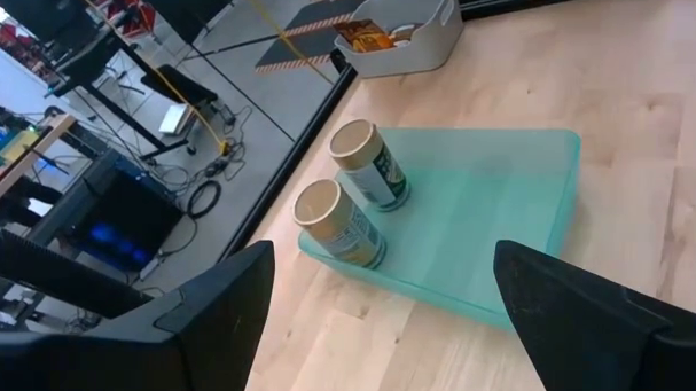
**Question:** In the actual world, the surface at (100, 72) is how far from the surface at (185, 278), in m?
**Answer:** 1.63

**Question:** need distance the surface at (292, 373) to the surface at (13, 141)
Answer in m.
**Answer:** 2.54

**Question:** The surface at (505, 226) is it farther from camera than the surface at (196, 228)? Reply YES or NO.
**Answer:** NO

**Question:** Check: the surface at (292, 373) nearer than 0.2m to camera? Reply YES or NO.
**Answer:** NO

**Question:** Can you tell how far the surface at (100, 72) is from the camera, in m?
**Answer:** 2.55

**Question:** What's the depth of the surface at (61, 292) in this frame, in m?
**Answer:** 1.27

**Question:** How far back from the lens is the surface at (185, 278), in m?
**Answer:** 2.03

